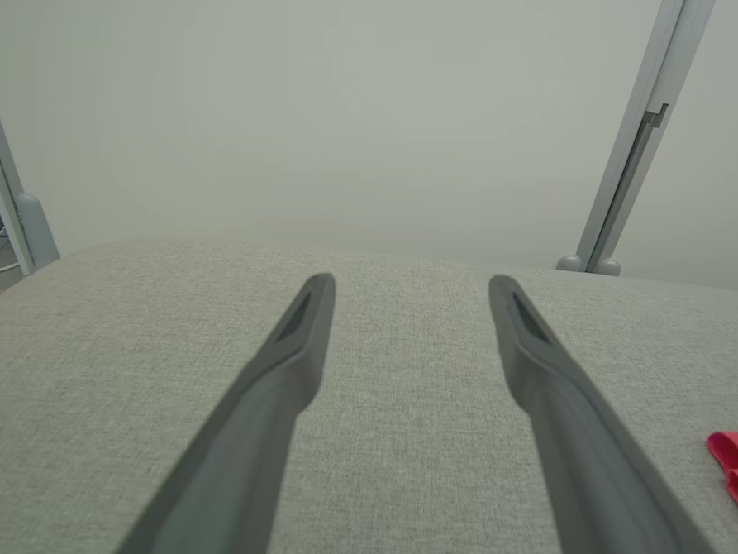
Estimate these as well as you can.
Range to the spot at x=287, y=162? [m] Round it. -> 0.68 m
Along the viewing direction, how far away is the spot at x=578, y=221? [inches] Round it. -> 25 in
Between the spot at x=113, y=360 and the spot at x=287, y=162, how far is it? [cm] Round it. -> 47 cm
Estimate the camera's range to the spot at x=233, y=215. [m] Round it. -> 0.75 m
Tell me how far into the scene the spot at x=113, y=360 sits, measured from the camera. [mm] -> 271 mm
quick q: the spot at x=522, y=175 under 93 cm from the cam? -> Yes
